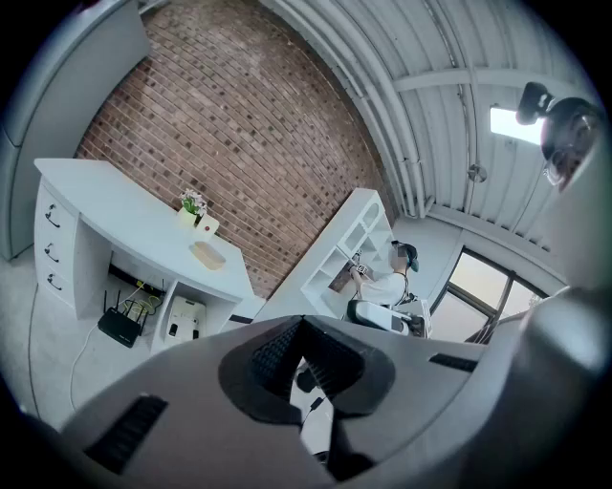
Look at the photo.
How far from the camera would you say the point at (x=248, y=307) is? about 128.2 centimeters
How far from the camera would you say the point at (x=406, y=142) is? about 106.0 centimeters
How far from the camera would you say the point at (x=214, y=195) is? about 84.8 centimeters
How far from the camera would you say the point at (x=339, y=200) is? about 139.8 centimeters
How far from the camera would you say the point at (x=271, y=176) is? about 98.9 centimeters
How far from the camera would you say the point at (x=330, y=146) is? about 111.5 centimeters
